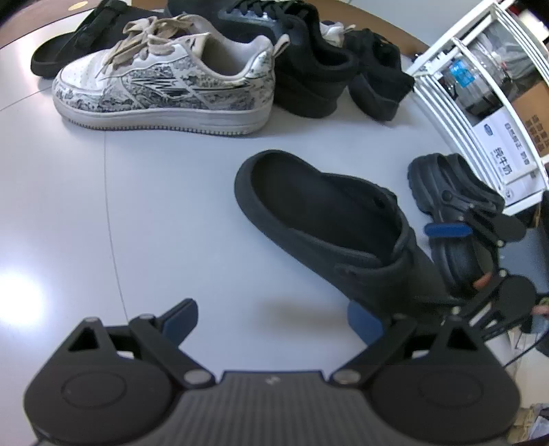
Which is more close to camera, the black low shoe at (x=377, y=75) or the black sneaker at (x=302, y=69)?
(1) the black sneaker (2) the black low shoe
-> 1
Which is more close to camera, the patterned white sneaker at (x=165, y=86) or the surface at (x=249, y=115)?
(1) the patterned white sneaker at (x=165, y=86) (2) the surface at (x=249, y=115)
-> 1
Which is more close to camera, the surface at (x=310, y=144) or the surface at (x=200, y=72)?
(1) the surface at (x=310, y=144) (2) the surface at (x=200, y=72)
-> 2
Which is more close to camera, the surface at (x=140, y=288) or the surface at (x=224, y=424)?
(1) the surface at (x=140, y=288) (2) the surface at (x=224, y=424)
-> 2
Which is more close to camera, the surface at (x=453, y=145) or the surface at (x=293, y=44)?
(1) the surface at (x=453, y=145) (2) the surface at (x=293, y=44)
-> 2
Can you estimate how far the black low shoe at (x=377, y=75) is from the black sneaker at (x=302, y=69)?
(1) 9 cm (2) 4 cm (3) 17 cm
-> 3
